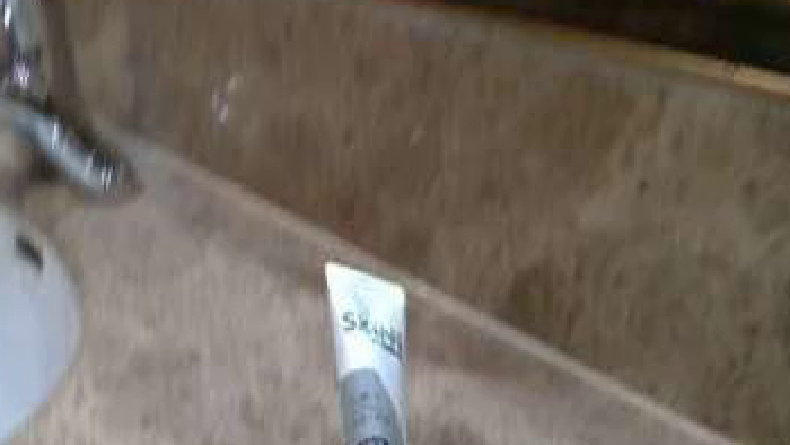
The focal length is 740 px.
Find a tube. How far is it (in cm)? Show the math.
Pixel: (369, 308)
Endpoints: (340, 377), (405, 371)
Size in pixels = sqrt((405 - 340)^2 + (377 - 371)^2) = 65 px
Physical size: about 2.3 cm
Distance from the camera = focal length * physical size / size in pixels = 740 * 2.3 / 65 = 26.2 cm
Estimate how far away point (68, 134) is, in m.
0.537
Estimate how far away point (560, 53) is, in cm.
35.1
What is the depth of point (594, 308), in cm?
36.7
